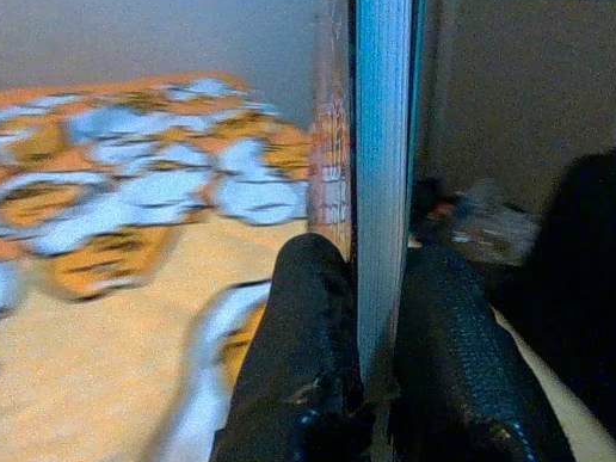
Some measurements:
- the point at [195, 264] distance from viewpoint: 0.448m
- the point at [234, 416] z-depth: 0.061m
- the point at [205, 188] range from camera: 0.591m
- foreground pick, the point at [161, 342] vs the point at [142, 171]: the point at [161, 342]
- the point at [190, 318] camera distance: 0.383m
